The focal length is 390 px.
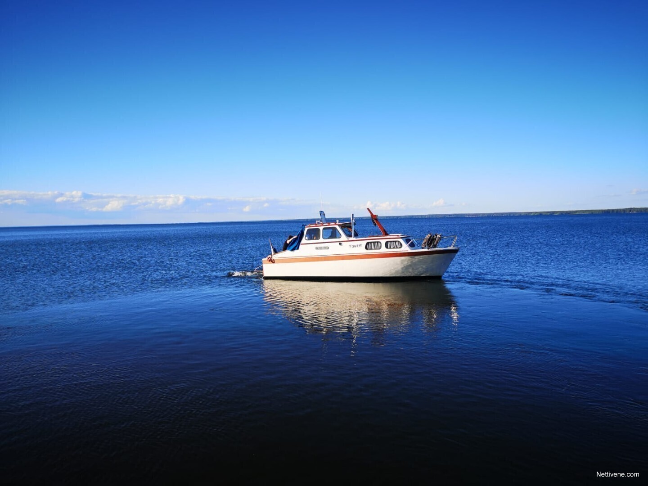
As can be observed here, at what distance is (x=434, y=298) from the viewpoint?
65.6 ft

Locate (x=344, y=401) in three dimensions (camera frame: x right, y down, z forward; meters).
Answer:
(0.47, 3.55, 8.77)

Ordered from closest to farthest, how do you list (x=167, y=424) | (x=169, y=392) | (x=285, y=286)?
(x=167, y=424)
(x=169, y=392)
(x=285, y=286)

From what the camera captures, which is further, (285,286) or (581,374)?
(285,286)

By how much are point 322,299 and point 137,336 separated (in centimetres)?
949

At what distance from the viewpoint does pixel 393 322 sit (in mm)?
15570

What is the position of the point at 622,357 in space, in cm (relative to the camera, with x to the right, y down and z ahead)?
(833, 321, 1095)

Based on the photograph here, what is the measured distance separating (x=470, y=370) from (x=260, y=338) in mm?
6940

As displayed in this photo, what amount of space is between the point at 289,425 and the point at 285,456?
97cm

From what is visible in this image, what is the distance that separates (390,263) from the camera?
24219 mm

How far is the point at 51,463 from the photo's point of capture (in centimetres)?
675

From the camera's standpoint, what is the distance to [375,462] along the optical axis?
666cm

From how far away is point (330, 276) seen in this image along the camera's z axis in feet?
84.9

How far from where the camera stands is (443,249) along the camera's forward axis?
77.3ft

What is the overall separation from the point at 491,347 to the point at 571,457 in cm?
553

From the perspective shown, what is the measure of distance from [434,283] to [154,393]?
18.5 meters

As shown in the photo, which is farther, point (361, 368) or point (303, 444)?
point (361, 368)

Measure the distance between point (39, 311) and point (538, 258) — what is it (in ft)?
117

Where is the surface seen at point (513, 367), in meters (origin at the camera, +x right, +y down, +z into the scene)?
(5.08, 3.33, 10.48)

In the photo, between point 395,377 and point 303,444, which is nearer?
point 303,444

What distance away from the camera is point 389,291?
22203 millimetres

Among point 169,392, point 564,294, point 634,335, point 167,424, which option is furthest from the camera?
point 564,294

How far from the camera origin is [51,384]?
989cm
